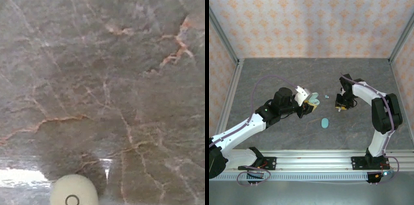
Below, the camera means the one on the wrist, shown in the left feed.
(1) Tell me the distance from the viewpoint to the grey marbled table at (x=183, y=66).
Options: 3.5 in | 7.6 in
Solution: 3.5 in
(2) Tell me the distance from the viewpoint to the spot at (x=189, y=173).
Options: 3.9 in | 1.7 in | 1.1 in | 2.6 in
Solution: 3.9 in
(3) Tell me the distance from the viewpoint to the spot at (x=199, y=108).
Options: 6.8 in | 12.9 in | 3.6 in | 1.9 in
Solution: 3.6 in
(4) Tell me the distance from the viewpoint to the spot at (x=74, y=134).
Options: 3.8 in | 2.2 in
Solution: 3.8 in
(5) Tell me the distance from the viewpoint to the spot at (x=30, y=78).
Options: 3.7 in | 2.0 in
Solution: 3.7 in
